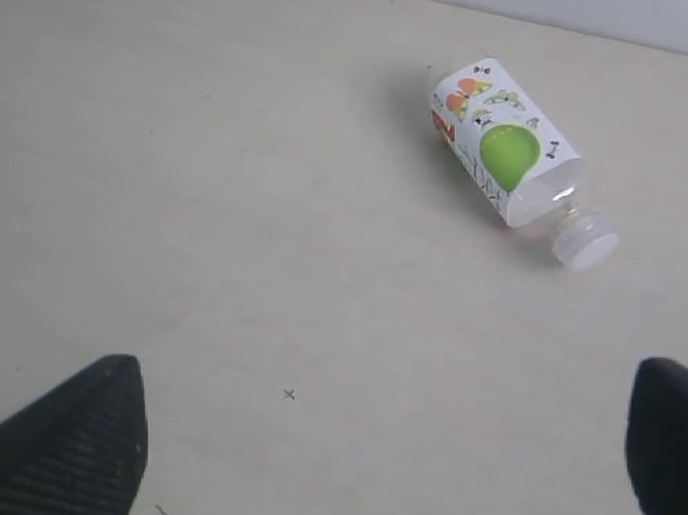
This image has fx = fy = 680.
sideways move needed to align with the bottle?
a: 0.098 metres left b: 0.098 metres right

b

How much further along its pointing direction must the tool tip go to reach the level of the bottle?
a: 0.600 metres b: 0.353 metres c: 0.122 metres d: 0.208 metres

b

